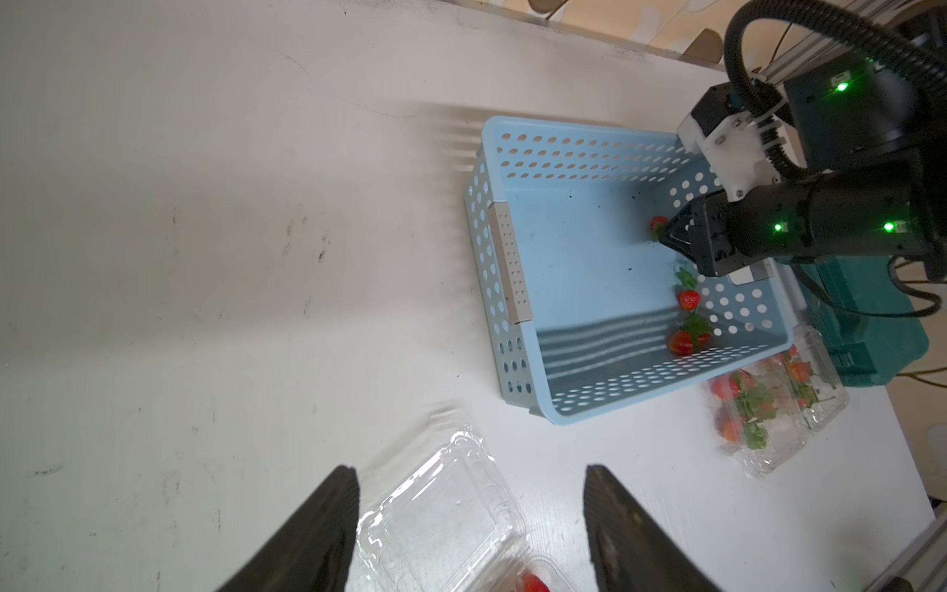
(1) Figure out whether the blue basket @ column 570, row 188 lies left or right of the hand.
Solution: right
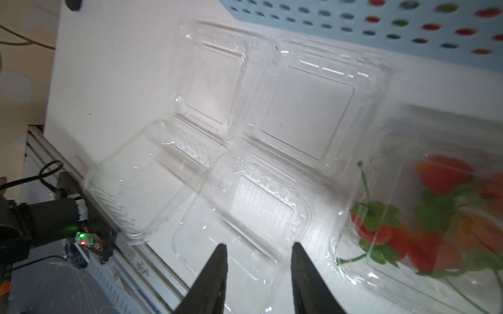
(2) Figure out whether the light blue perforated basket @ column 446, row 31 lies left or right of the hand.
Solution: right
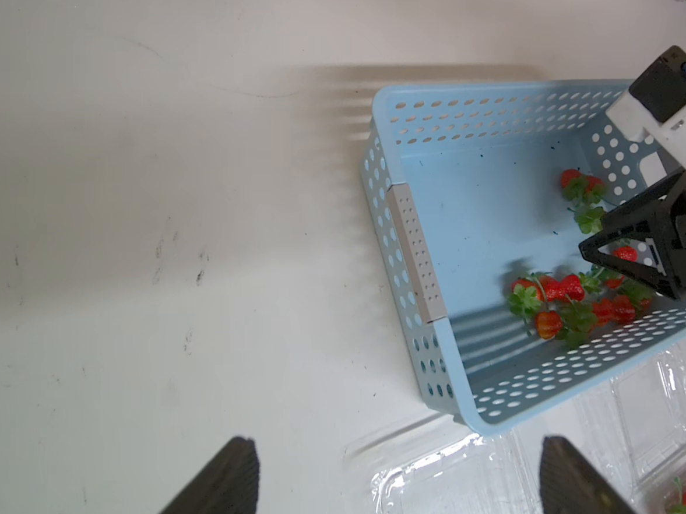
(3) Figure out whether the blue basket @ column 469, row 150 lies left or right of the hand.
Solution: right
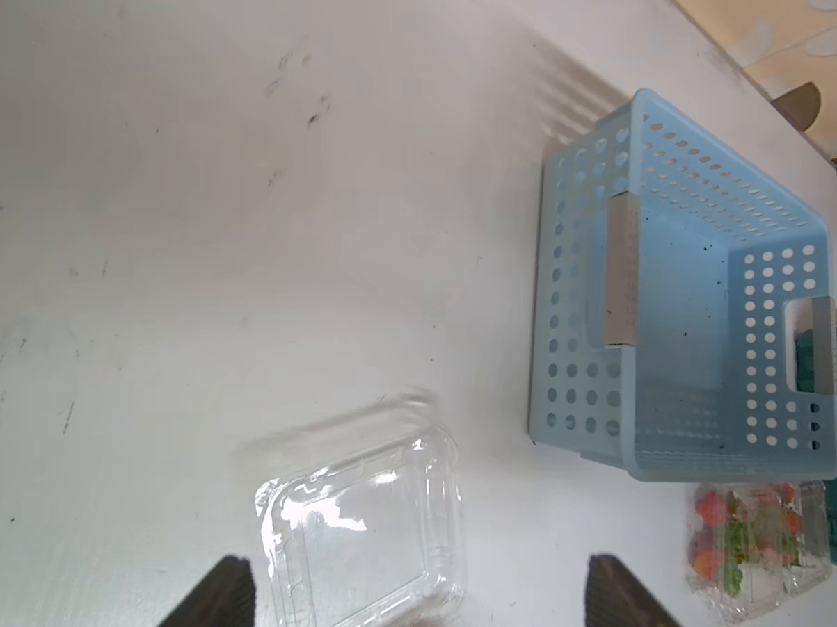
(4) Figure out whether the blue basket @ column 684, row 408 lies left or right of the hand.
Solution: right
